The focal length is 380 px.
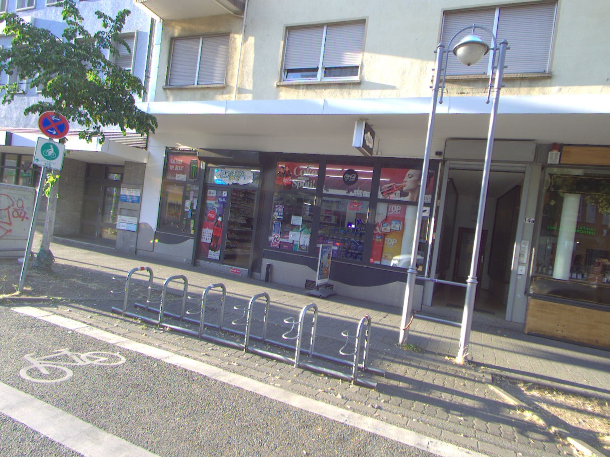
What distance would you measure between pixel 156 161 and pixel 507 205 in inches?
416

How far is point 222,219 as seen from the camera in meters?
10.6

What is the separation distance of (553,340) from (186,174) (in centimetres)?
988

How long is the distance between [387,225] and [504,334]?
3221mm

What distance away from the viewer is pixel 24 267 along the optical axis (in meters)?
7.90

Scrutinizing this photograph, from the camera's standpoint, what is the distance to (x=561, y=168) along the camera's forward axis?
7.15 m

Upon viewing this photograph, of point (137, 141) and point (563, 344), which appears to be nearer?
point (563, 344)

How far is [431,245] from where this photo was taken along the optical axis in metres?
8.11

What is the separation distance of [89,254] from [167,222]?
2261mm

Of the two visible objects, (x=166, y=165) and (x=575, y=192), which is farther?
(x=166, y=165)

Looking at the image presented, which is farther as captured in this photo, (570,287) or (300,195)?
(300,195)

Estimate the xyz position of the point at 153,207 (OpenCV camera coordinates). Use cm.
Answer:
(-458, -60, 1161)

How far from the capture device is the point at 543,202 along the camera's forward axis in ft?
28.0

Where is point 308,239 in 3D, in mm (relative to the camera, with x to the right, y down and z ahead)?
(92, 277, 9411)

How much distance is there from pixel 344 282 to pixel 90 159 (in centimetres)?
949

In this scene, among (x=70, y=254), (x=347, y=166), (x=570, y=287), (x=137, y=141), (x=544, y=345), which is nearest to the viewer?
(x=544, y=345)

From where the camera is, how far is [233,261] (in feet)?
39.3

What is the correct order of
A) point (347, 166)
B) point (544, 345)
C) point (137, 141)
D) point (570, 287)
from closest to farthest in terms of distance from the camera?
point (544, 345), point (570, 287), point (347, 166), point (137, 141)

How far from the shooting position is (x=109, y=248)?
12338mm

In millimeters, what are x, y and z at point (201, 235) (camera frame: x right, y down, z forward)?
(-2950, 207, 10848)

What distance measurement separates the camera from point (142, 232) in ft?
38.4

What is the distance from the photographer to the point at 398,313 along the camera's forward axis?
307 inches

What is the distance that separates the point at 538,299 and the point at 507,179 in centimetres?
322
